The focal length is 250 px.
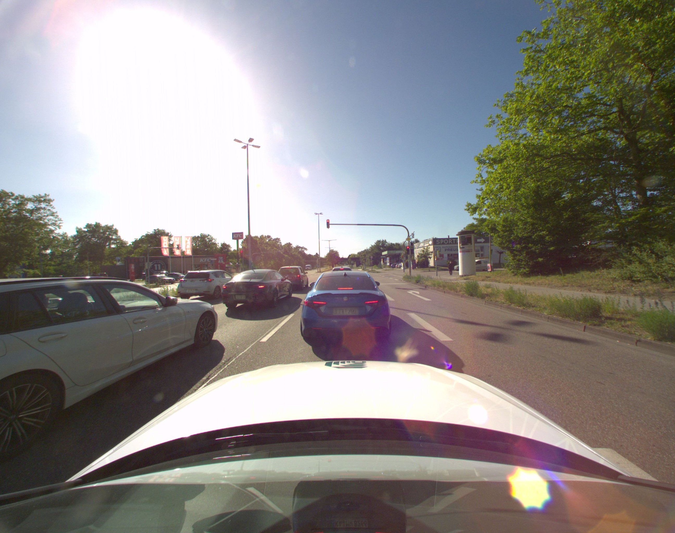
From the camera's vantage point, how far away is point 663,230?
9077 mm

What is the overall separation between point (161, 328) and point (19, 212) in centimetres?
2815

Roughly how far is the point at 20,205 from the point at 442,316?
105 ft

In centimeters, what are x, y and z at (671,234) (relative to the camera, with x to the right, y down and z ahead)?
(1161, -107, 890)

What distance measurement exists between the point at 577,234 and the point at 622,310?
27.7ft

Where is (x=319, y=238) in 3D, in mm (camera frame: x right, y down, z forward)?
(-5514, -6559, 62023)

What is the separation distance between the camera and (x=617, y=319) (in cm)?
571

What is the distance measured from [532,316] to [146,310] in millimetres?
9160

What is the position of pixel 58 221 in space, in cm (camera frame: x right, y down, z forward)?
(-2563, -387, 2280)

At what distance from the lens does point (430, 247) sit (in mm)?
52676

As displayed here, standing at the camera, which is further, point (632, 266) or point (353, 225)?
point (353, 225)

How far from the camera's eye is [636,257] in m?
9.60

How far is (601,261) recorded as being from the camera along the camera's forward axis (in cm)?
1120

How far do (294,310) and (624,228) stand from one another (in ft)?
47.0

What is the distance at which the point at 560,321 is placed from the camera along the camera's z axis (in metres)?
6.43

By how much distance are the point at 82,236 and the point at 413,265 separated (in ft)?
303

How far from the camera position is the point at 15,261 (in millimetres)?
20121

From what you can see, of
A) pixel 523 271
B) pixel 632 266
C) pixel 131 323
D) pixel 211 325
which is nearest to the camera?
pixel 131 323

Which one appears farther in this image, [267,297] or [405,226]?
[405,226]

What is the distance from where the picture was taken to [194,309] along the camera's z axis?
463 cm

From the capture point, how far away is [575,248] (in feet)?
44.7

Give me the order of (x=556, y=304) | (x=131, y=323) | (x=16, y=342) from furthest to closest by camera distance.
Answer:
(x=556, y=304)
(x=131, y=323)
(x=16, y=342)

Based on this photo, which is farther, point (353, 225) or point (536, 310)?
point (353, 225)
